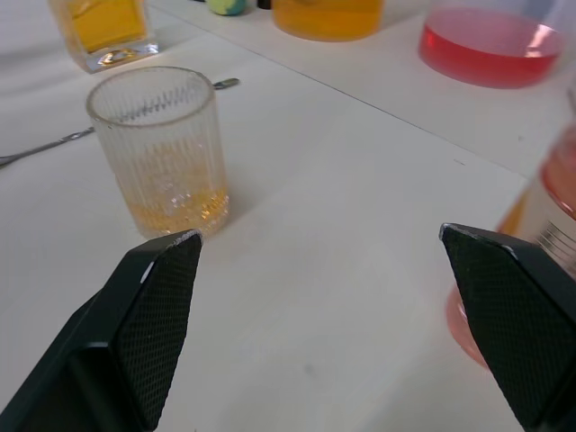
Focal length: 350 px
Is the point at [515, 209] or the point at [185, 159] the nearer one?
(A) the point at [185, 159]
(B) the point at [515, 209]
B
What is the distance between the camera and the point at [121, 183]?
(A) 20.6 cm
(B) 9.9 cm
A
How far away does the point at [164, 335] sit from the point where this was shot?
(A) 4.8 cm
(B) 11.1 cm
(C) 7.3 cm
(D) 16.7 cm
C
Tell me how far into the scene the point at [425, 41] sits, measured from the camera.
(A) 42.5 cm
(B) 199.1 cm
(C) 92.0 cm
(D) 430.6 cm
A
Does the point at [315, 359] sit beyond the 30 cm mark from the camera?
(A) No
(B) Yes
A
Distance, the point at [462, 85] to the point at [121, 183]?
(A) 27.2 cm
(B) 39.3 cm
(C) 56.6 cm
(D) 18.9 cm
B
